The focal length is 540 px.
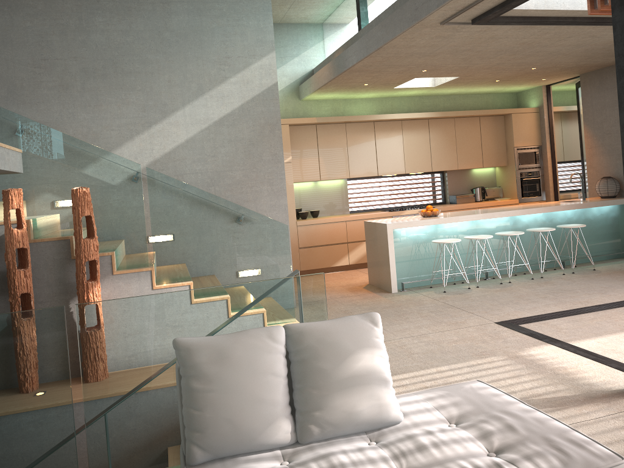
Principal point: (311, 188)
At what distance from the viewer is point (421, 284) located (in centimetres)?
725

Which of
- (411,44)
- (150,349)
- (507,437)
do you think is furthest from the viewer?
(411,44)

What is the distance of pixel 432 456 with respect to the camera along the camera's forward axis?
6.86 feet

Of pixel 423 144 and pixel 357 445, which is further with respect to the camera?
pixel 423 144

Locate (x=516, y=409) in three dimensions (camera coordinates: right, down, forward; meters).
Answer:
(0.93, 1.00, 2.45)

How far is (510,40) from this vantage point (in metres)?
6.19

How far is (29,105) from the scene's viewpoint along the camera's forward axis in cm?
582

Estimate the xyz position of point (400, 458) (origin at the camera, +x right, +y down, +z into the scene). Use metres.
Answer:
(0.35, 1.06, 2.11)

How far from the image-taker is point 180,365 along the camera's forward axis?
226 cm

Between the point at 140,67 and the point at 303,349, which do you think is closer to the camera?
the point at 303,349

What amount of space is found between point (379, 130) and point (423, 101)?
1290 millimetres

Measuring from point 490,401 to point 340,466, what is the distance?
899 mm

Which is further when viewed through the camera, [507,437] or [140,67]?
[140,67]

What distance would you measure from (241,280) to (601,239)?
5.83 metres

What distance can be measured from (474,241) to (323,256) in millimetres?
2497

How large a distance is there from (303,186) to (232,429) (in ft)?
23.9

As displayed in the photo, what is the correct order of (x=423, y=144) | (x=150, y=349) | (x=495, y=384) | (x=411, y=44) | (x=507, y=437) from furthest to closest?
(x=423, y=144) → (x=411, y=44) → (x=495, y=384) → (x=150, y=349) → (x=507, y=437)

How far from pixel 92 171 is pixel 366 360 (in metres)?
3.33

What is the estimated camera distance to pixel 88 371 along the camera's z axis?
9.01ft

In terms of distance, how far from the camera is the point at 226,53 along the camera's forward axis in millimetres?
6400

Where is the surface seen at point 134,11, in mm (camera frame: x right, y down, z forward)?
(-2013, -2019, 6123)

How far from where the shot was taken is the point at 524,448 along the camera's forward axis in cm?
209

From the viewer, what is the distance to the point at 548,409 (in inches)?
130
